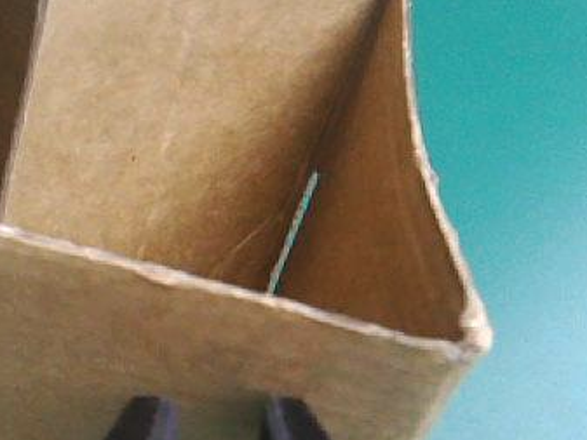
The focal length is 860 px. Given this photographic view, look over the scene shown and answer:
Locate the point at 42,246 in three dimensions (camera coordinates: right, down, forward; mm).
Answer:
(-31, 3, 105)

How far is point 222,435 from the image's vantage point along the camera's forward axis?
12.0cm

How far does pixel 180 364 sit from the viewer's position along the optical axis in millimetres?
113

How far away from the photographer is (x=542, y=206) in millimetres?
407

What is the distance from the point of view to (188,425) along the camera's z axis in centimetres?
11.9

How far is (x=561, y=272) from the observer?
38.1 cm

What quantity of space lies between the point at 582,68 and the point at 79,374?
42.1 cm

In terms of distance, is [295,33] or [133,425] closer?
[133,425]

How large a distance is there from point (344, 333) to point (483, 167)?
0.321 metres

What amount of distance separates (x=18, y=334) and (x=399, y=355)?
0.050m

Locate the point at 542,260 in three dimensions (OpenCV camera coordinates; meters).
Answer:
(0.106, 0.017, 0.384)

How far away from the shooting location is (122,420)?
10.6 centimetres

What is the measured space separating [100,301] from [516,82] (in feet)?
1.282

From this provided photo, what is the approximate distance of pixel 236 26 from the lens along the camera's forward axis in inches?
7.30

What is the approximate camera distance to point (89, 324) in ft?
0.364

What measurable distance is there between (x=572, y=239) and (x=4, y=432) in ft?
1.045

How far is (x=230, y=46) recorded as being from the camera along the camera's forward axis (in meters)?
0.188

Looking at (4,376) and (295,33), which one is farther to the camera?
(295,33)

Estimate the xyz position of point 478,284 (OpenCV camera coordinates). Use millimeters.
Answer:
(76, 27, 368)
